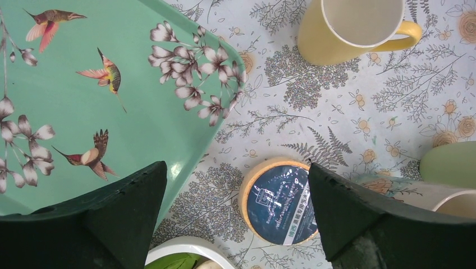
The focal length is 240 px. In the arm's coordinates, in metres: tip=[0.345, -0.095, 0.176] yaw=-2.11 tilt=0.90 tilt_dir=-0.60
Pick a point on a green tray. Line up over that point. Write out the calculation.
Green tray: pixel (177, 87)
Spot straight below the gripper: (226, 154)
Offset right in the picture ≈ -0.062 m
Offset up in the picture ≈ 0.084 m
Picture right, in the arm's axes = (cos(yaw), sin(yaw)) = (cos(-2.11), sin(-2.11)) = (-0.513, -0.858)
Picture up, in the arm's axes = (-sin(yaw), cos(yaw)) = (0.858, -0.513)
Move = offset right × picture right + offset up × picture up = -0.062 × (-0.513, -0.858) + 0.084 × (0.858, -0.513) = (0.104, 0.010) m
Target = tip + move = (0.345, -0.095) + (0.104, 0.010) = (0.449, -0.085) m
Distance to move = √(0.104² + 0.010²) = 0.104 m
Already lined up (within 0.02 m)? 0.104 ≥ 0.02, so no
